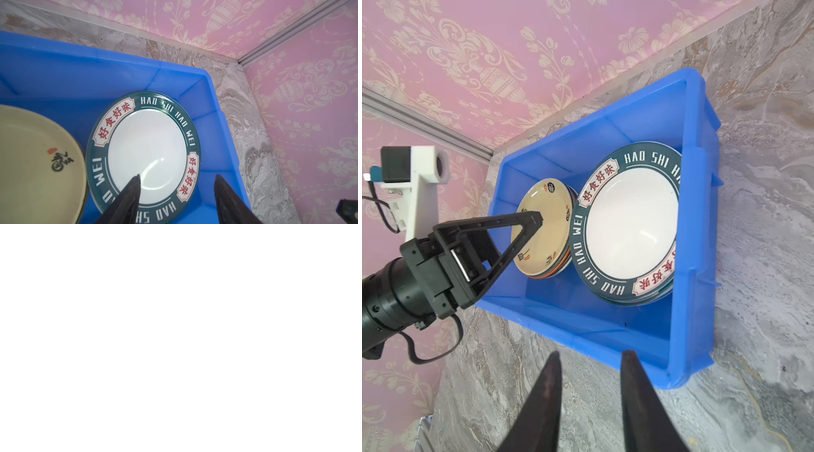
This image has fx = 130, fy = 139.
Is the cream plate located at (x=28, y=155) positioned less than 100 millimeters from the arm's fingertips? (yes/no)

No

